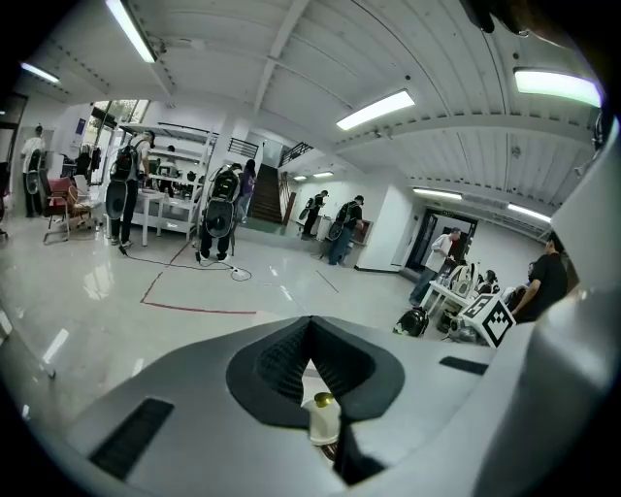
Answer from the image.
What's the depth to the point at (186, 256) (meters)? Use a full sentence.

The point at (186, 256) is at a depth of 1.744m.

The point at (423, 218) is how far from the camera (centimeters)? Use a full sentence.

The point at (423, 218) appears at a camera distance of 447.3cm.

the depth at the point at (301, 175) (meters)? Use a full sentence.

The camera sees the point at (301, 175) at a depth of 5.367m.

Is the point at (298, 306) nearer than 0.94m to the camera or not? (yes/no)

no

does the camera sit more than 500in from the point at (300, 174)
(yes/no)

no

